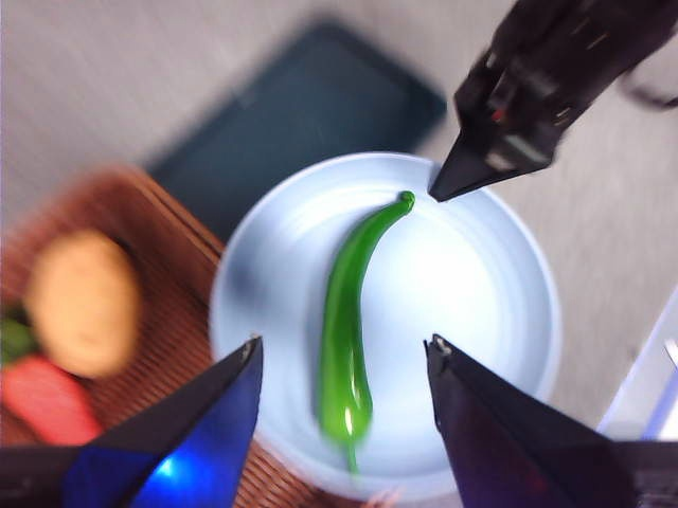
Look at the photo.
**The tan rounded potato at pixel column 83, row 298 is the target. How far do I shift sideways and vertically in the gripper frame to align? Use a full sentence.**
The gripper should go 16.5 cm to the left and 6.0 cm down.

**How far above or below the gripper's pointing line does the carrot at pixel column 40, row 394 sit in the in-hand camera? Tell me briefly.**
You need 11.7 cm down.

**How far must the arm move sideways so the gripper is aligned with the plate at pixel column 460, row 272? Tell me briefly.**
My estimate is 8.3 cm to the right.

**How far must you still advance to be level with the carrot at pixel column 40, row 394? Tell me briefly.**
Looks like 13.9 cm.

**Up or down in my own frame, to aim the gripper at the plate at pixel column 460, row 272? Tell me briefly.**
Go down.

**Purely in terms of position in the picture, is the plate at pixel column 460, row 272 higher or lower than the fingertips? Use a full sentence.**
The plate at pixel column 460, row 272 is higher in the picture.

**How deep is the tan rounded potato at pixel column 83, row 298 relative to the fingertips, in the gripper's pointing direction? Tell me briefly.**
15.9 cm more.

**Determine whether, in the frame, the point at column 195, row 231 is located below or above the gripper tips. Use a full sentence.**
The point at column 195, row 231 appears above the gripper tips in the frame.

